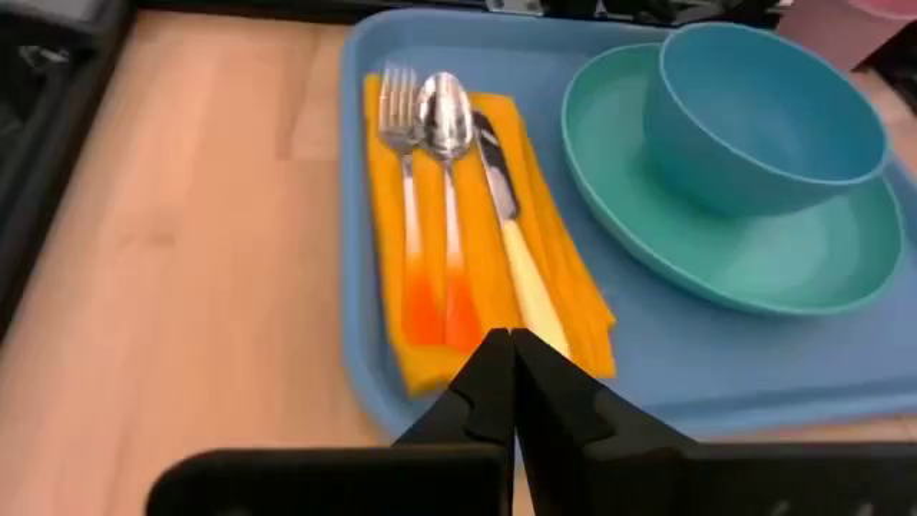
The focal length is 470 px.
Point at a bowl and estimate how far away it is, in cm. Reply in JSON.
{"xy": [758, 122], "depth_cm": 33.8}
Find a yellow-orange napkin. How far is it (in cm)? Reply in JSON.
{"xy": [490, 284], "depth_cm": 27.1}
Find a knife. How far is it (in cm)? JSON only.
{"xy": [500, 201], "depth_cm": 30.3}
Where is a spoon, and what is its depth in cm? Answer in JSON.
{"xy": [446, 122], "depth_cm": 32.6}
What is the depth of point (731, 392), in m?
0.269
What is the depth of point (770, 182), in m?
0.252
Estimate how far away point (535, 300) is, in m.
0.267
